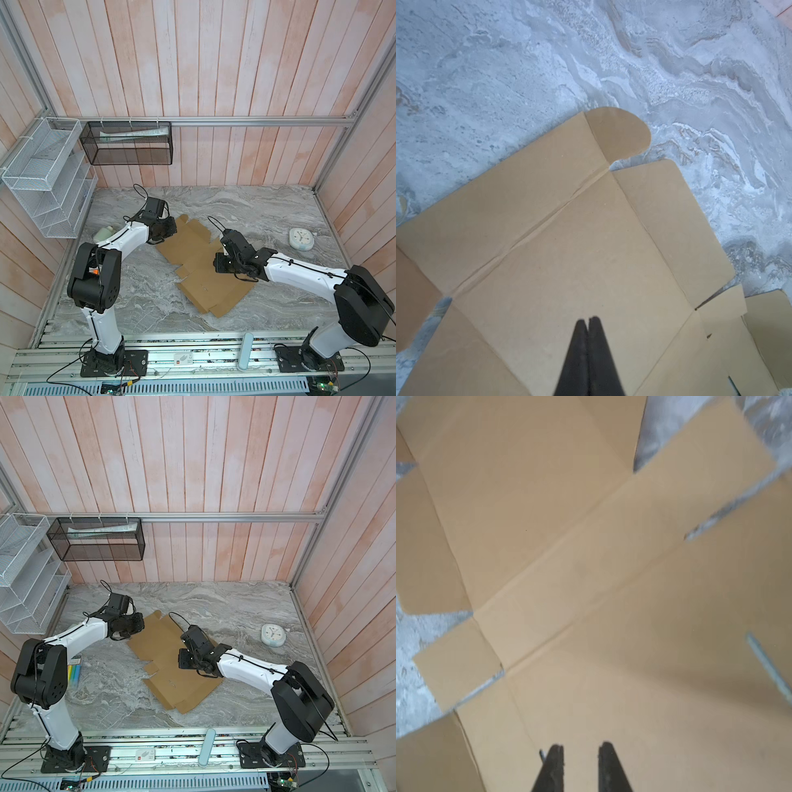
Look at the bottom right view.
- Still short of the box at column 674, row 617 after the jaws advance 4 centimetres straight ahead?
- Yes.
- Need the left-right offset of the box at column 674, row 617 wrt the fingertips. (in cm)
- 5.6 centimetres right.
- The box at column 674, row 617: how far above or below the gripper axis, as the wrist camera sees it, in cm?
- 0.9 centimetres up.
